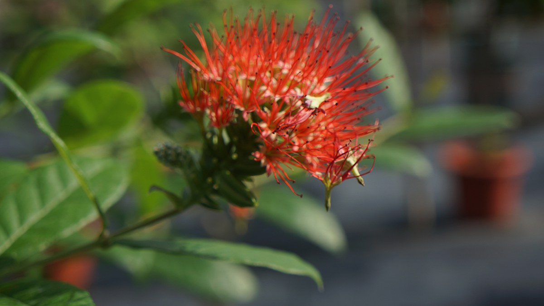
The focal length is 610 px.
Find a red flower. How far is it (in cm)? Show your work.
Position in the image: (288, 92)
Edges: (192, 29), (371, 156)
Apparent size = sqrt((371 - 192)**2 + (156 - 29)**2) = 219 px
Actual size ~ 10.1 cm
Distance = focal length * actual size / apparent size = 610 * 10.1 / 219 = 28.1 cm
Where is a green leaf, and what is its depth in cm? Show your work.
Position in the image: (232, 254)
Edges: (114, 242), (318, 273)
Apparent size = sqrt((318 - 114)**2 + (273 - 242)**2) = 206 px
Actual size ~ 9.3 cm
Distance = focal length * actual size / apparent size = 610 * 9.3 / 206 = 27.5 cm
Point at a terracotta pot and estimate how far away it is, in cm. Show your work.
Position in the image: (487, 179)
Edges: (446, 143), (519, 206)
Apparent size = sqrt((519 - 446)**2 + (206 - 143)**2) = 96 px
Actual size ~ 19.1 cm
Distance = focal length * actual size / apparent size = 610 * 19.1 / 96 = 121.4 cm
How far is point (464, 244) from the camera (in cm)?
110.9
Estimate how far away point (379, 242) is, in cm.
113.4
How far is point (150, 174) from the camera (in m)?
0.39
